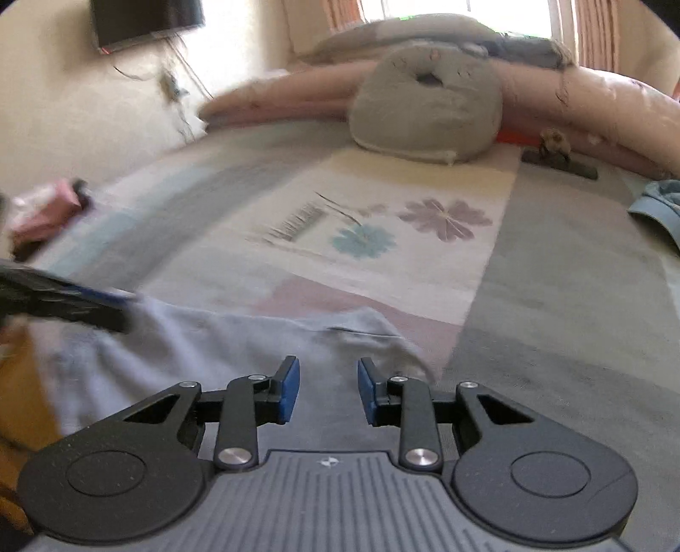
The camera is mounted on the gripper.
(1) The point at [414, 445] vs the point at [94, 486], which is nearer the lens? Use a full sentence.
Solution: Measured from the camera, the closer of the point at [414, 445] and the point at [94, 486] is the point at [94, 486].
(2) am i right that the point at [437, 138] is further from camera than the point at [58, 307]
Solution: yes
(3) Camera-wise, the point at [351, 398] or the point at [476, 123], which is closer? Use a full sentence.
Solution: Comparing the point at [351, 398] with the point at [476, 123], the nearer to the camera is the point at [351, 398].
